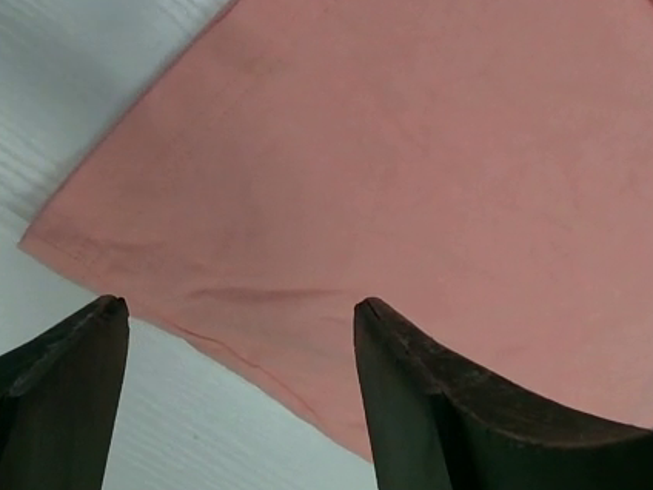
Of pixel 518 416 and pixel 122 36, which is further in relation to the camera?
pixel 122 36

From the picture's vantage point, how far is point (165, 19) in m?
0.194

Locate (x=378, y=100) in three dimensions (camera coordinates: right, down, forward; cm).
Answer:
(1.9, -5.4, 22.8)

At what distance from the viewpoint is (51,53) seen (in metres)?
0.186

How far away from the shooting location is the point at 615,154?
0.887ft

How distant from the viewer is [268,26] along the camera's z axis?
8.08 inches

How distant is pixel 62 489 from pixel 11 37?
14.6 centimetres

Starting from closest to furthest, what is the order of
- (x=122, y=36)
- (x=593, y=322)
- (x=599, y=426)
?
1. (x=599, y=426)
2. (x=122, y=36)
3. (x=593, y=322)

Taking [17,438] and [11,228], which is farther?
[11,228]

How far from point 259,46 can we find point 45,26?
7.1cm

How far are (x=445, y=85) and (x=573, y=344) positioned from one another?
0.487 feet

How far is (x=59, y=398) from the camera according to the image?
99 mm

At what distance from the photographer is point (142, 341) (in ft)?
0.772

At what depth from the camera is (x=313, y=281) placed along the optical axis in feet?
0.815

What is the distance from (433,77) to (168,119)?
100 millimetres

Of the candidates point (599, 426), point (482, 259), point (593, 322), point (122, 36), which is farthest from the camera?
point (593, 322)

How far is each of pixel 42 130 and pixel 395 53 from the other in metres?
0.128

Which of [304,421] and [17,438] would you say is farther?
[304,421]

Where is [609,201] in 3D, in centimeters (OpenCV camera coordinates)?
(12.4, -2.0, 27.9)

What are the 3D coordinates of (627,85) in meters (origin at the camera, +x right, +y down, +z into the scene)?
(0.123, -0.066, 0.258)

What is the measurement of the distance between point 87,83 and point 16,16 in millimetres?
29

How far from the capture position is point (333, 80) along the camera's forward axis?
0.721ft

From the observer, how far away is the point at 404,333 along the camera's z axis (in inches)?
4.60
